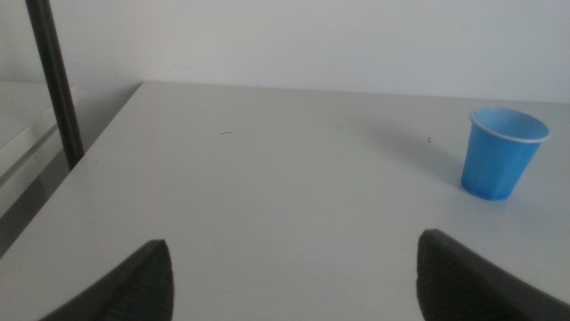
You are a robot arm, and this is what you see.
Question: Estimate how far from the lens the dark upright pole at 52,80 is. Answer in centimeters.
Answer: 37.8 cm.

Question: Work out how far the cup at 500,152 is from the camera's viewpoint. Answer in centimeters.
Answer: 38.2 cm.

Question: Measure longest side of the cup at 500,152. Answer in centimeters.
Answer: 9.3 cm.

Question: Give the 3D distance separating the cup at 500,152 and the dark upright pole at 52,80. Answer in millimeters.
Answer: 425 mm.

